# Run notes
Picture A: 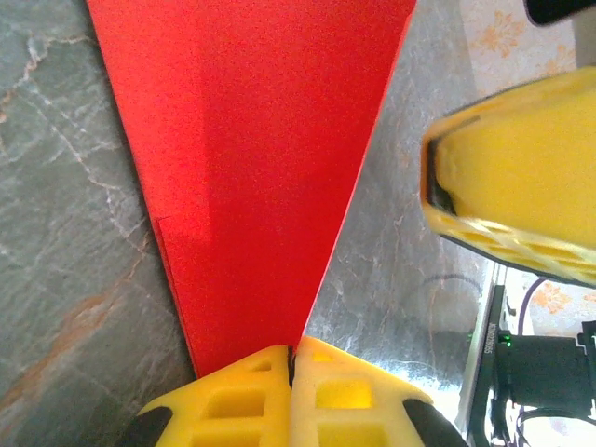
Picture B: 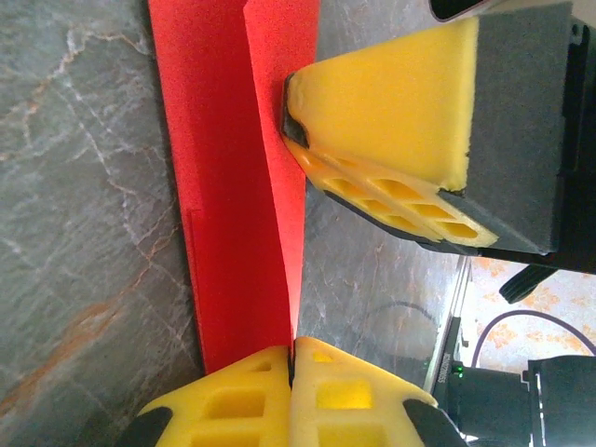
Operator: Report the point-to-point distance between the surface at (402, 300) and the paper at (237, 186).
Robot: They're about 19.1 centimetres apart.
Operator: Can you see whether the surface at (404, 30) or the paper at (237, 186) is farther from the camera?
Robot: That would be the surface at (404, 30).
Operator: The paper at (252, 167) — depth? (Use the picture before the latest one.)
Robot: I'd say 9.6 centimetres.
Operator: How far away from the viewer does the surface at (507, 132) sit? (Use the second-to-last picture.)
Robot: It's about 6.8 centimetres away.
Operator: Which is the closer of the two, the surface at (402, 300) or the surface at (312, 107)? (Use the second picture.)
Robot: Closer: the surface at (312, 107)
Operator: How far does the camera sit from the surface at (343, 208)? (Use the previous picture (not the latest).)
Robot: Its depth is about 10.6 centimetres.
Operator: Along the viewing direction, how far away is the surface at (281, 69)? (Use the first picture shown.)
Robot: The camera is 10.0 centimetres from the surface at (281, 69).
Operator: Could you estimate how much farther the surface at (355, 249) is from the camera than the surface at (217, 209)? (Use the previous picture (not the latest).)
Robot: Roughly 6.6 centimetres.
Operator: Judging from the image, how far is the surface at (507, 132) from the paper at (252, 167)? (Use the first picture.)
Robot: 5.8 centimetres
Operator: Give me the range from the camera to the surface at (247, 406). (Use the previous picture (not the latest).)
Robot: Roughly 7.2 centimetres from the viewpoint.
